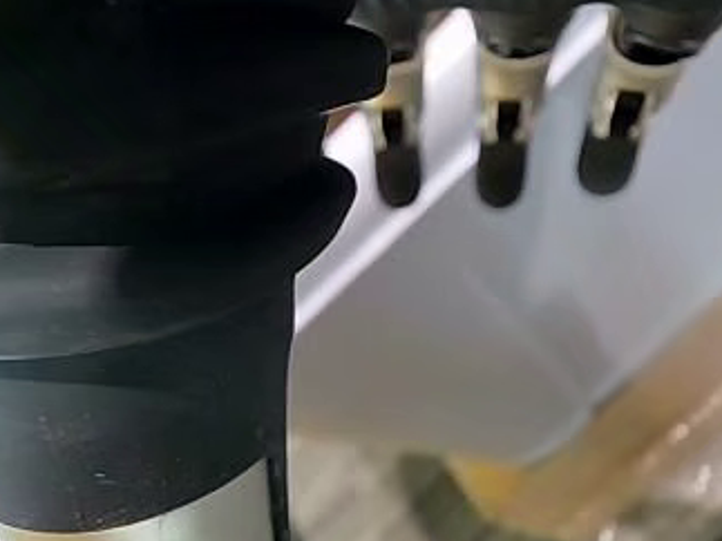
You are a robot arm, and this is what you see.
Prompt: Give the depth of the spot at (39,450) relative to the camera.
A: 0.3 inches
B: 2.5 inches
C: 1.3 inches
D: 0.6 inches
Response: B

Prompt: In this picture, how far from the camera is the spot at (714,396)?
A: 21.2 inches
B: 55.6 inches
C: 34.3 inches
Response: A

Prompt: how far away is the spot at (615,376) from the spot at (714,396)
A: 4.7 inches
B: 7.0 inches
C: 10.4 inches
Response: B

Prompt: Is the spot at (233,300) farther from the camera than the spot at (615,376), or is it the other way around?
A: the spot at (233,300)
B: the spot at (615,376)
Response: B

Prompt: Compute the norm of the vector from the spot at (533,477) to the spot at (39,450).
A: 17.9 inches
B: 25.2 inches
Response: A

Prompt: For this photo, is the spot at (533,477) or the spot at (81,403) closer to the camera?
A: the spot at (533,477)
B: the spot at (81,403)
Response: B

